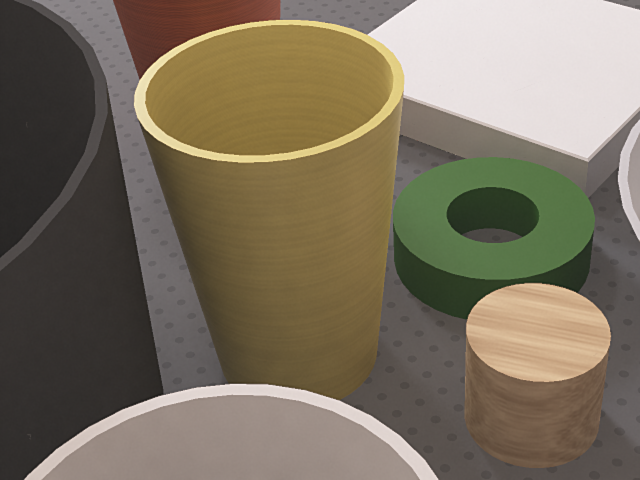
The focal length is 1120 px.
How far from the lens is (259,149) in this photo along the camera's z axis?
35.4 cm

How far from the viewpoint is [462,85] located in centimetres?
45.5

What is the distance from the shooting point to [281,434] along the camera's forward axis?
0.755 ft

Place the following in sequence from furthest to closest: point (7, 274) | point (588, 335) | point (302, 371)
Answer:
point (302, 371) → point (588, 335) → point (7, 274)

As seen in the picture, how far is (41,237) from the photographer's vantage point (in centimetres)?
24.1

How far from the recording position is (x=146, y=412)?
0.225 meters

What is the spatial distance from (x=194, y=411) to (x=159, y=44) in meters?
0.215

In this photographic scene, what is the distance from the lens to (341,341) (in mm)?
333

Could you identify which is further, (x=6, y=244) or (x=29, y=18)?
(x=6, y=244)

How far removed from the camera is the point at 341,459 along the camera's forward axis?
226 mm

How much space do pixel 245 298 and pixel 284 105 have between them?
0.067 meters

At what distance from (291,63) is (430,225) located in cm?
8.3

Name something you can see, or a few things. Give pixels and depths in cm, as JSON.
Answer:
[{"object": "cylinder", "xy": [535, 374], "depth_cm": 30.6}]

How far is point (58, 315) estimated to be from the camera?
25.4 centimetres

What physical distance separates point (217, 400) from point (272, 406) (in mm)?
11

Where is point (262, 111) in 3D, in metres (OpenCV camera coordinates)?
(-0.018, -0.040, 0.347)

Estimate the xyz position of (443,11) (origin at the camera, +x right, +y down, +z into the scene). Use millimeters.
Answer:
(56, -103, 505)

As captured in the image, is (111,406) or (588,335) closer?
(111,406)
